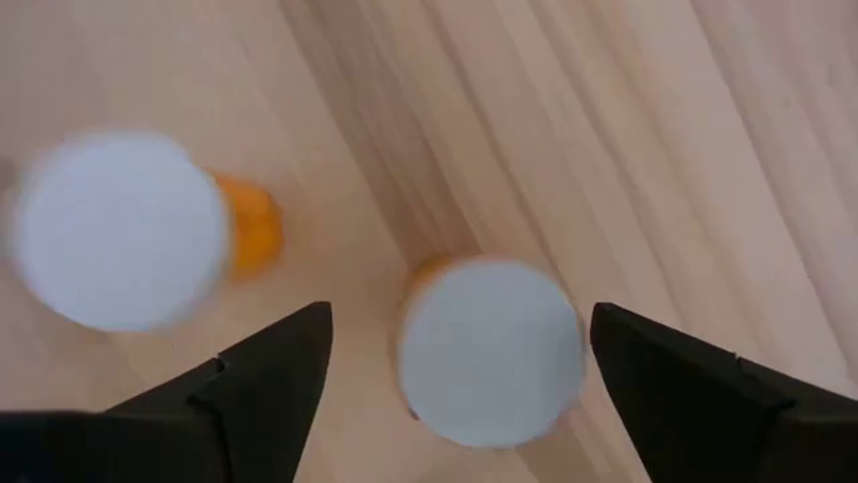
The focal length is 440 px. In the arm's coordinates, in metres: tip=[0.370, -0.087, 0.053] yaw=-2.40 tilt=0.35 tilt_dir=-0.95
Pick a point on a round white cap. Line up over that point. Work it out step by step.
Round white cap: pixel (489, 342)
Spot straight below the gripper: (465, 318)
Error right in the image: about 0.006 m
Error up in the image: about -0.005 m
Image right, in the arm's axes = (cos(yaw), sin(yaw)) = (cos(-2.40), sin(-2.40)) = (-0.737, -0.675)
Image up, in the arm's axes = (-sin(yaw), cos(yaw)) = (0.675, -0.737)
Move = error right * image right + error up * image up = 0.006 * (-0.737, -0.675) + (-0.005) * (0.675, -0.737) = (-0.008, 0.000) m
New position = tip + move = (0.370, -0.087) + (-0.008, 0.000) = (0.362, -0.087) m
Distance to move = sqrt((-0.008)^2 + 0.000^2) = 0.008 m
Already lined up (within 0.02 m)? 0.008 < 0.02, so yes
